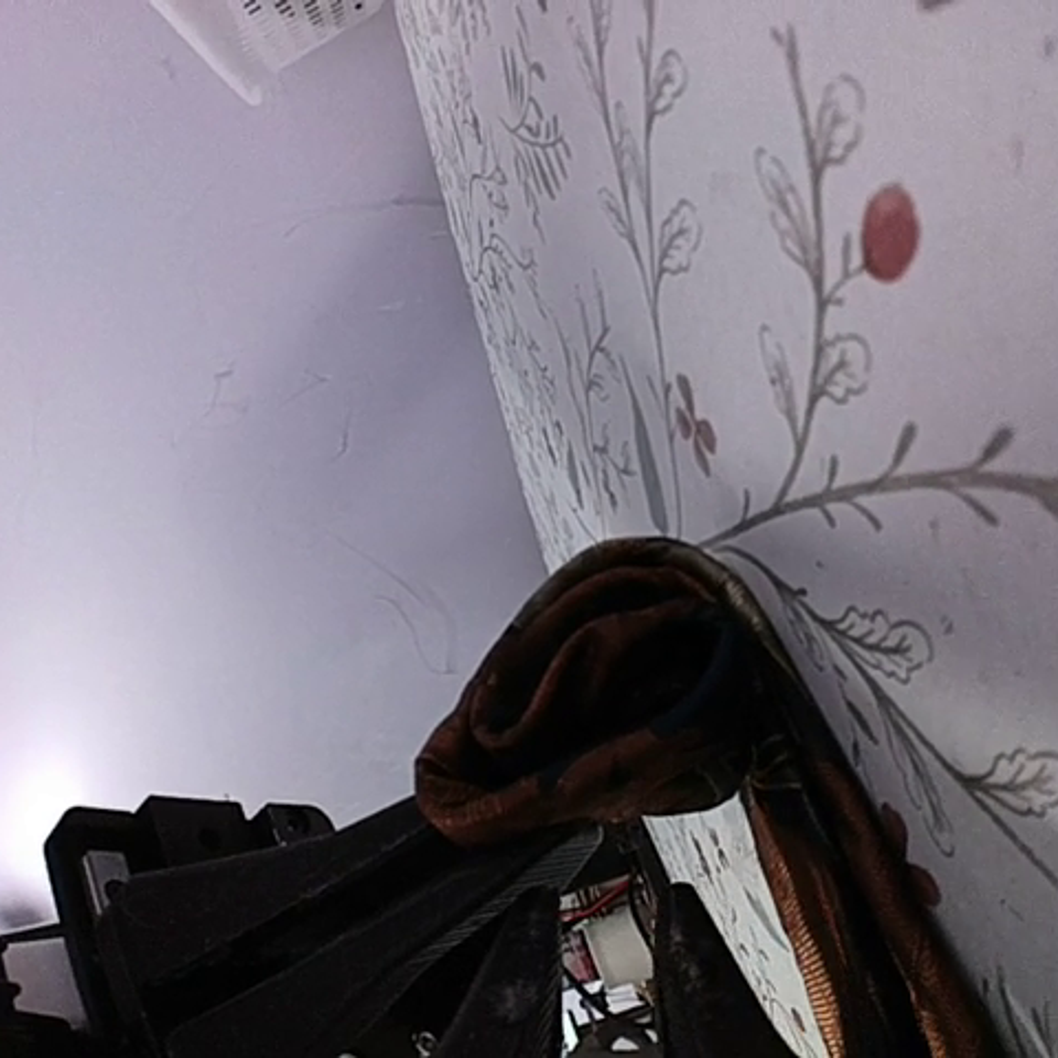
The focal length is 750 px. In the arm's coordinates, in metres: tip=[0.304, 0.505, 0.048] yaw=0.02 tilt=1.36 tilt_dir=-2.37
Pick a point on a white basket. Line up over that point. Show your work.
White basket: at (247, 42)
Going straight down, the gripper lands at: (606, 908)
Gap right in the image ≈ -0.424 m
Gap up in the image ≈ -0.090 m, ignoring height (the point only appears above the landing spot because of the viewpoint)
Image right, in the arm's axes = (cos(yaw), sin(yaw)) = (cos(0.02), sin(0.02)) = (1.000, 0.020)
Image up, in the arm's axes = (-sin(yaw), cos(yaw)) = (-0.020, 1.000)
Move = gap right × image right + gap up × image up = -0.424 × (1.000, 0.020) + (-0.090) × (-0.020, 1.000) = (-0.422, -0.098) m
Goal = tip + move = (0.304, 0.505) + (-0.422, -0.098) = (-0.118, 0.407) m
Length of the move = √((-0.422)² + (-0.098)²) = 0.433 m
Already lined up (within 0.02 m)? 0.433 ≥ 0.02, so no
